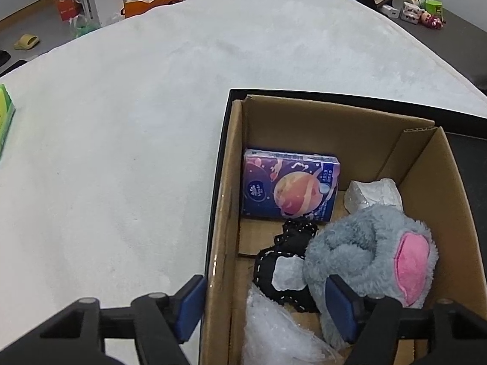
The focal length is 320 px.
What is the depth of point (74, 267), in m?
0.247
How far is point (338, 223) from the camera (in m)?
0.215
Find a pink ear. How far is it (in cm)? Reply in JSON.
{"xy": [413, 267], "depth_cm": 17.3}
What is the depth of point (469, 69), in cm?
51.3
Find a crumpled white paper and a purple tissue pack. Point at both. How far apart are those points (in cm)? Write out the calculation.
Crumpled white paper: pixel (374, 194), depth: about 25.2 cm
Purple tissue pack: pixel (288, 185), depth: about 24.0 cm
Offset across the image: about 7.2 cm
Depth offset = 25.2 - 24.0 = 1.2 cm
Straight-line distance = sqrt(offset across the image^2 + depth offset^2) = sqrt(7.2^2 + 1.2^2) = 7.3 cm
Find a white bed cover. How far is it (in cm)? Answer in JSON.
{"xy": [122, 113], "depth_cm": 35.7}
